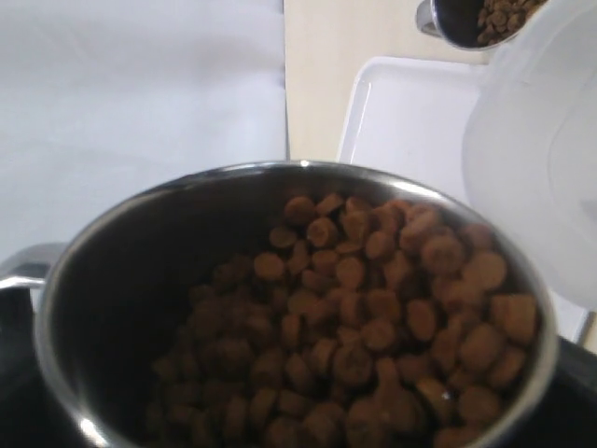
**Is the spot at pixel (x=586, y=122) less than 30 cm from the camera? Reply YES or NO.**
YES

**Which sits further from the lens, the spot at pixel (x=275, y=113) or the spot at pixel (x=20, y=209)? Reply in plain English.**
Between the spot at pixel (x=275, y=113) and the spot at pixel (x=20, y=209), the one that lies farther from the camera is the spot at pixel (x=275, y=113).

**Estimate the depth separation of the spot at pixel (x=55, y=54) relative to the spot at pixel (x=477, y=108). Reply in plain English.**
The camera's distance to the spot at pixel (x=55, y=54) is greater than its distance to the spot at pixel (x=477, y=108) by 31.3 cm.

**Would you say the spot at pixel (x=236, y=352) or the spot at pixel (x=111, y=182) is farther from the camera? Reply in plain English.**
Checking the spot at pixel (x=236, y=352) against the spot at pixel (x=111, y=182), the farther from the camera turns out to be the spot at pixel (x=111, y=182).

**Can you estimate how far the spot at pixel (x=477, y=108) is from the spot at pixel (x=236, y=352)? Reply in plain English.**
The spot at pixel (x=477, y=108) lies at a distance from the spot at pixel (x=236, y=352) of about 10.5 cm.

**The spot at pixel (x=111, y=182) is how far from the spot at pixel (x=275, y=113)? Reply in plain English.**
The distance separating the spot at pixel (x=275, y=113) and the spot at pixel (x=111, y=182) is roughly 21.1 cm.

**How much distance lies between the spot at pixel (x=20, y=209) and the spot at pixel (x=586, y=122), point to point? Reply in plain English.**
As the crow flies, the spot at pixel (x=20, y=209) to the spot at pixel (x=586, y=122) is 44.2 cm.

